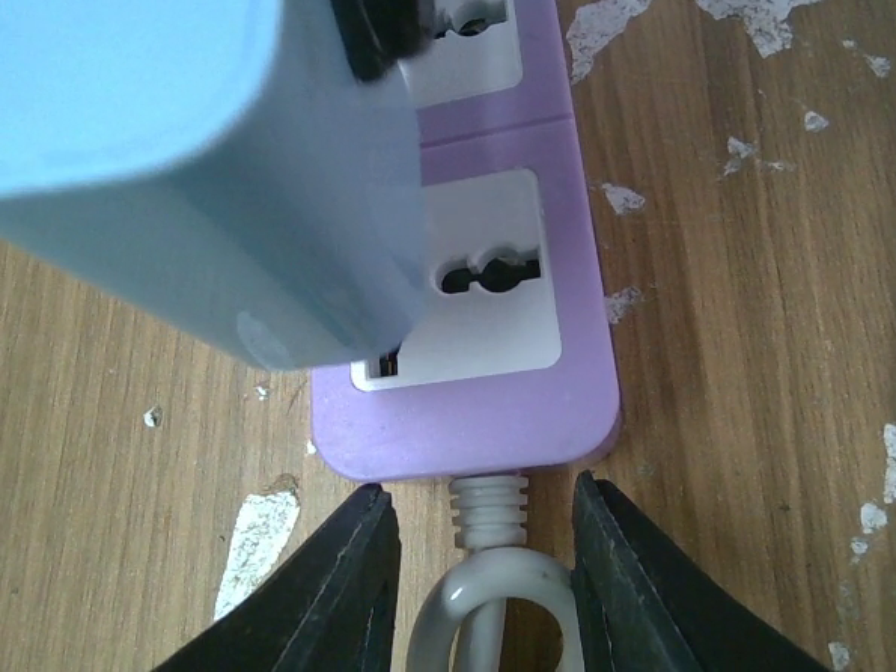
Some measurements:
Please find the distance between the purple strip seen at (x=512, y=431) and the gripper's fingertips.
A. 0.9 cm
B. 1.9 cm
B. 1.9 cm

